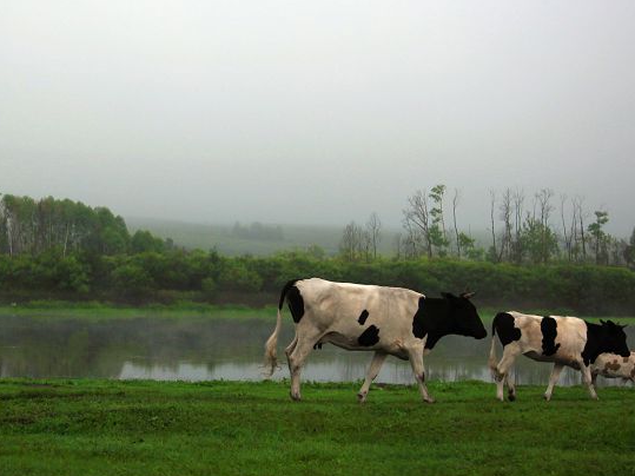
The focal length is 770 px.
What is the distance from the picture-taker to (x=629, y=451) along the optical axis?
942 cm

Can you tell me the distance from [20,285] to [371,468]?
4770cm

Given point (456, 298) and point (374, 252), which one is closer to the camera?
point (456, 298)

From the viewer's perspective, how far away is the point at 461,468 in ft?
27.2

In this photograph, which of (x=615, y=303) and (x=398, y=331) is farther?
(x=615, y=303)

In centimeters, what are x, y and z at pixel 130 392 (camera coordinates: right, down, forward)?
(-334, 277, 1352)

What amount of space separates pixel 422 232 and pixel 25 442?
64.7 meters

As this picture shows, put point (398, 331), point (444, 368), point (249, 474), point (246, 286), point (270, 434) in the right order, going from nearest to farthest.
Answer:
point (249, 474), point (270, 434), point (398, 331), point (444, 368), point (246, 286)

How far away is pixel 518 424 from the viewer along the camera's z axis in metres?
10.5

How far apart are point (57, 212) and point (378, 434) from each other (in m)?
63.2

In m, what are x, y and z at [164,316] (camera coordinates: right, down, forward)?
(-9.49, 4.87, 46.99)

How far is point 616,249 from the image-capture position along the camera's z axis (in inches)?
3117

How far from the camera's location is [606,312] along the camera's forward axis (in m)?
58.4

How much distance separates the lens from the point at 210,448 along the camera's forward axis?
338 inches

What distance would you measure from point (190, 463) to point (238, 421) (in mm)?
2280

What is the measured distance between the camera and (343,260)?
6080 centimetres

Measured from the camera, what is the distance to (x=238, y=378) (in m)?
20.6

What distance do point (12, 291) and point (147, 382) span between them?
37.6m

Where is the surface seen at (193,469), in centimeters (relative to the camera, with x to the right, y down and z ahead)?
(-124, 230, 763)

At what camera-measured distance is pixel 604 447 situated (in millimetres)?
9561

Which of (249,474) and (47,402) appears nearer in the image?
(249,474)

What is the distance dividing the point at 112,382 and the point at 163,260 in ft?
127

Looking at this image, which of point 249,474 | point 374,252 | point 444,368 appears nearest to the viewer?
point 249,474
